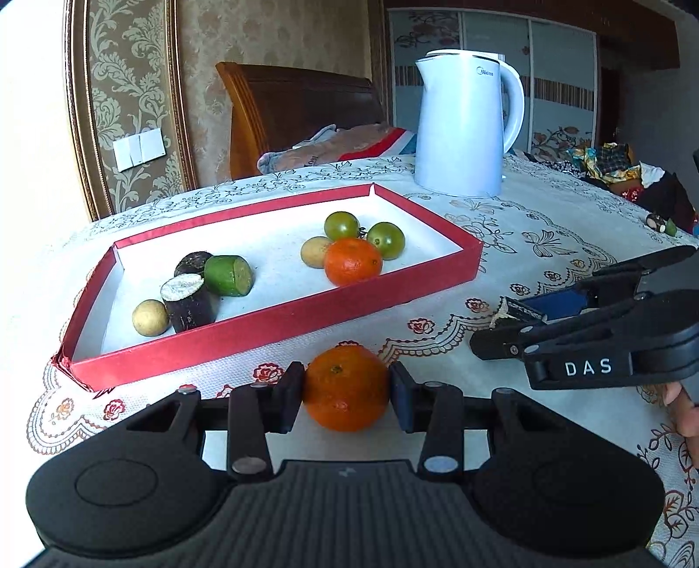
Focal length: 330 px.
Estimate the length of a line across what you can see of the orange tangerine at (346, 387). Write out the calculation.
Real size: about 3.9 cm
Edge pixels: (346, 345), (346, 432)
Apparent size = 432 - 345 = 87 px
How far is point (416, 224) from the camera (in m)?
0.329
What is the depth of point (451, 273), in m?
0.245
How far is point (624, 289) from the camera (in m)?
0.139
